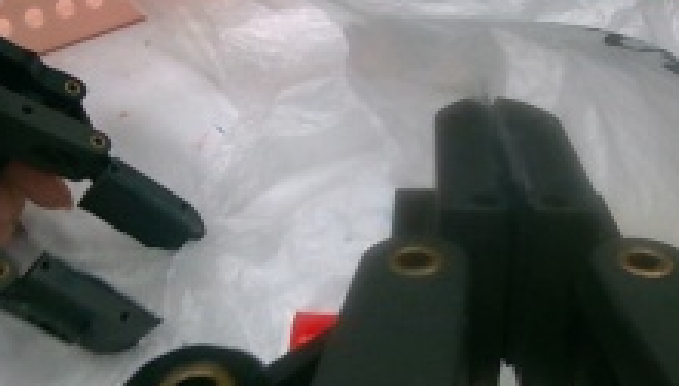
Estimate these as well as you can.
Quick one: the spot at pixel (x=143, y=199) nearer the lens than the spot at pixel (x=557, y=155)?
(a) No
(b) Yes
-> a
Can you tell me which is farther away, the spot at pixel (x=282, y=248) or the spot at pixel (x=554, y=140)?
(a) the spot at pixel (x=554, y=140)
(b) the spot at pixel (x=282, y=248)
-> b
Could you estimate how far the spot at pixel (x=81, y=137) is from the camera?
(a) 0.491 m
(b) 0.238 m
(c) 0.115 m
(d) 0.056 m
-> b
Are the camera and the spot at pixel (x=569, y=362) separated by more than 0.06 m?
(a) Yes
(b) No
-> a
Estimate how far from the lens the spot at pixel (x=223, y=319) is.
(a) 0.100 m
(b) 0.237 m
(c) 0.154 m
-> b
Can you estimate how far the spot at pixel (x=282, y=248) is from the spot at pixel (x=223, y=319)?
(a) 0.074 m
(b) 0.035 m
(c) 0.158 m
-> b
